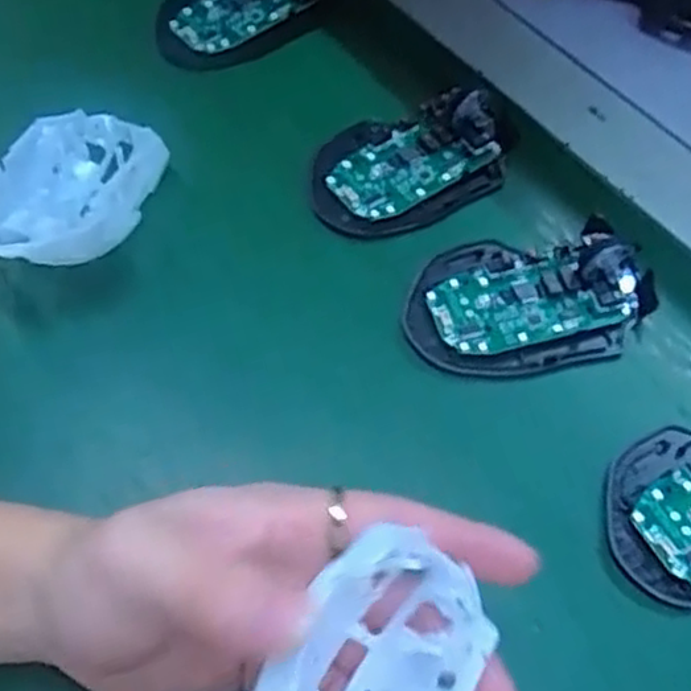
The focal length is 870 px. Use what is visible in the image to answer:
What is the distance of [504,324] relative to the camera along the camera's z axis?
15.92 inches

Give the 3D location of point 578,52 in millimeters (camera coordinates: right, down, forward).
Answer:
(136, -172, 516)

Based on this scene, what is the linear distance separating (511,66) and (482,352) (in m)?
0.200

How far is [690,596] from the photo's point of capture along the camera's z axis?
0.342m

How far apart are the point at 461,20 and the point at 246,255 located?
21.2cm

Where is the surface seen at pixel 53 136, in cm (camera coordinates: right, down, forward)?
(-15.0, -10.7, 44.7)

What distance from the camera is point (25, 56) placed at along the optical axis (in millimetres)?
696

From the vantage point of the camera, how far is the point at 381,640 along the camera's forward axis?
274 millimetres

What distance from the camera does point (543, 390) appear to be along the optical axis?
0.396 meters

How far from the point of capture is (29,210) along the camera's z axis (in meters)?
0.414

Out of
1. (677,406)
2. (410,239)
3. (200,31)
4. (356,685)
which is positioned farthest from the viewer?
(200,31)

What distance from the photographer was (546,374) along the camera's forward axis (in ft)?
1.305

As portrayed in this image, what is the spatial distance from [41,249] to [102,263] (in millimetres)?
46

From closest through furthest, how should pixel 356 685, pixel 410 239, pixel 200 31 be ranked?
pixel 356 685
pixel 410 239
pixel 200 31

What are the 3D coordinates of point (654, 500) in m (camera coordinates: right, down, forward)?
(0.126, 0.063, 0.358)

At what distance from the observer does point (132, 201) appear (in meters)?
0.440

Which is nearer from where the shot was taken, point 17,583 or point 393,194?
point 17,583

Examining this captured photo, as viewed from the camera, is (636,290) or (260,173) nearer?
(636,290)

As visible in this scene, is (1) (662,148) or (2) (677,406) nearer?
(2) (677,406)

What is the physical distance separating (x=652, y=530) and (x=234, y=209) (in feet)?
0.819

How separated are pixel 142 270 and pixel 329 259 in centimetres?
9.6

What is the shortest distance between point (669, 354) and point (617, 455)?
5.8 cm

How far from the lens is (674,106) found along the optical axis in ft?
1.601
